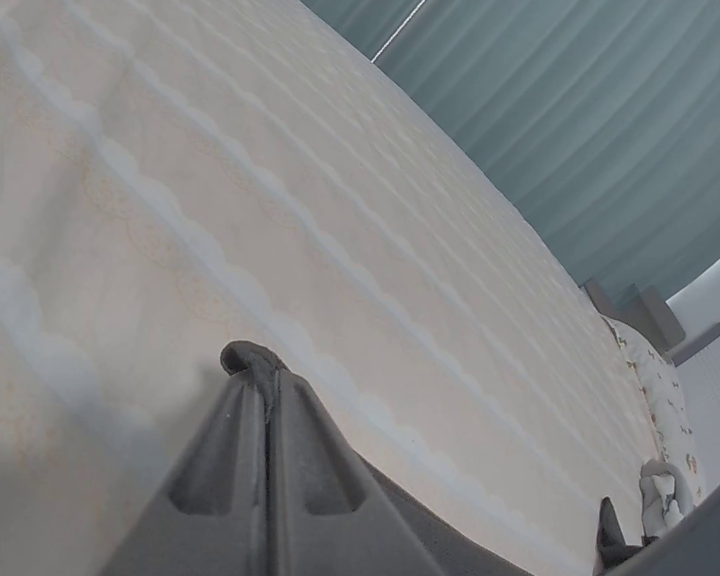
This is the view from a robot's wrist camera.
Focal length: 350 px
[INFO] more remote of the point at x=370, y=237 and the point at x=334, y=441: the point at x=370, y=237
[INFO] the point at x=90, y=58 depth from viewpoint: 13 centimetres
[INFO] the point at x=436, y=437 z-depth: 20 centimetres
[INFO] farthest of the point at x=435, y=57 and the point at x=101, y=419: the point at x=435, y=57
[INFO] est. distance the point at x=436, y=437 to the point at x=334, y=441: 14 centimetres
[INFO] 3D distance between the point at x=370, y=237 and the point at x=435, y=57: 117 centimetres
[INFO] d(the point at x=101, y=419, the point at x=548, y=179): 152 centimetres
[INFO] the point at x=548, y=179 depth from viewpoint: 129 centimetres
